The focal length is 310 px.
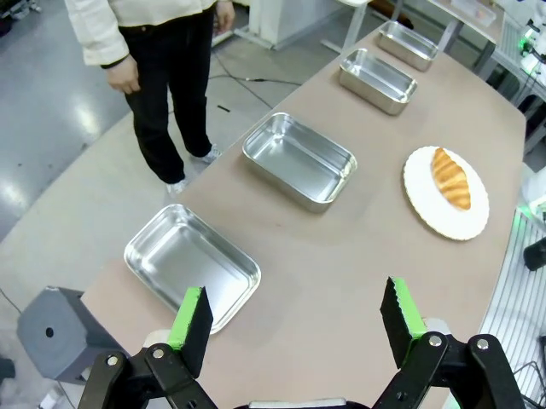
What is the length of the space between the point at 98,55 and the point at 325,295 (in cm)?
75.6

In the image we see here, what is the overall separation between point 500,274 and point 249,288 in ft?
2.253

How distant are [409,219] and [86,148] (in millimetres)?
1782

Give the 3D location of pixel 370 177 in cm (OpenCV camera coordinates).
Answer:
(19.2, -6.2, 58.6)

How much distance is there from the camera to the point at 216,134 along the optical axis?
171.6 centimetres

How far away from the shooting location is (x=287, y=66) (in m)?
2.028

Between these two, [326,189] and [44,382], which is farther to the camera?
[44,382]

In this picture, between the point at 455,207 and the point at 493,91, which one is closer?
the point at 455,207

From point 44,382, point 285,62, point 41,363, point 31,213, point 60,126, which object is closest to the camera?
point 41,363

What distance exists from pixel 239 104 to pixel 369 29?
1597 millimetres

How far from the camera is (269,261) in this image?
0.495m

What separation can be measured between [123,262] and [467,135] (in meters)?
0.828

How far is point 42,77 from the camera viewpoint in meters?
1.853

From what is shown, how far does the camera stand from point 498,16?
1.315m

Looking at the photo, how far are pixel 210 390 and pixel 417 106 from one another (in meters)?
0.764

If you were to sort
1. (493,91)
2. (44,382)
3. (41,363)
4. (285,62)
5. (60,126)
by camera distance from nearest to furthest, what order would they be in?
(41,363) → (493,91) → (44,382) → (60,126) → (285,62)

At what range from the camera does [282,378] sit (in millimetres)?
415

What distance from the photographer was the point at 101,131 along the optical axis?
1.670m

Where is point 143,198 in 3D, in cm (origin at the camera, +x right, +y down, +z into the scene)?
(-67.0, -5.3, 151.5)

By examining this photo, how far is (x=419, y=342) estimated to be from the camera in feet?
0.292

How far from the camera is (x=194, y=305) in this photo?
0.123 m

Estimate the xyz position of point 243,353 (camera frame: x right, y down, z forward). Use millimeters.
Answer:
(-44, 215, 427)

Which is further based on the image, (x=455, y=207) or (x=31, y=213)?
(x=31, y=213)
